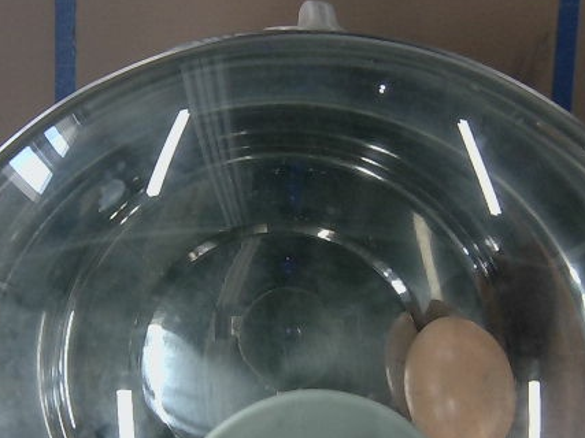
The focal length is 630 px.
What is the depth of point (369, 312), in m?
0.26
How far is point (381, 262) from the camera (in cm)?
25.5
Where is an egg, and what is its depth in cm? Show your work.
Location: (459, 385)
Endpoints: (404, 388), (514, 388)
Span in pixels = 514 - 404 = 110 px
Physical span ≈ 4.2 cm
Distance from the camera = focal length × physical span / span in pixels = 630 × 4.2 / 110 = 24.1 cm
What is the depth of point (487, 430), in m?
0.24
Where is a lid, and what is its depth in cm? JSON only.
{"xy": [237, 226], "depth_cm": 25.0}
